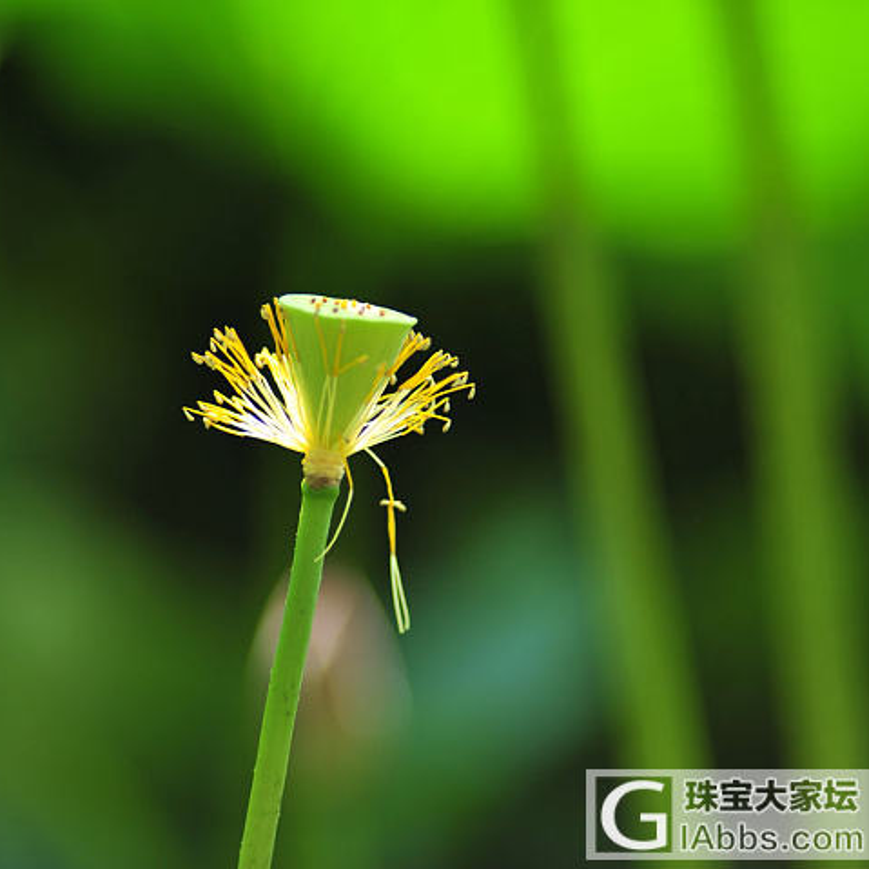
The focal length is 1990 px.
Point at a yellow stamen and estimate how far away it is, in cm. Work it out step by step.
Location: (390, 537)
Opposite edges: (374, 452), (403, 632)
Size in pixels = sqrt((403 - 374)**2 + (632 - 452)**2) = 182 px
Actual size ~ 4.3 cm
Depth = focal length * actual size / size in pixels = 1990 * 4.3 / 182 = 47.0 cm
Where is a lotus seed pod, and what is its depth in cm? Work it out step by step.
Location: (340, 363)
Opposite edges: (329, 465), (347, 300)
Size in pixels = sqrt((347 - 329)**2 + (465 - 300)**2) = 166 px
Actual size ~ 3.7 cm
Depth = focal length * actual size / size in pixels = 1990 * 3.7 / 166 = 44.4 cm
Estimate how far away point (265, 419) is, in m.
0.483
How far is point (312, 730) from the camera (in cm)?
72.3
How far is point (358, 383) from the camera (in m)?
0.439
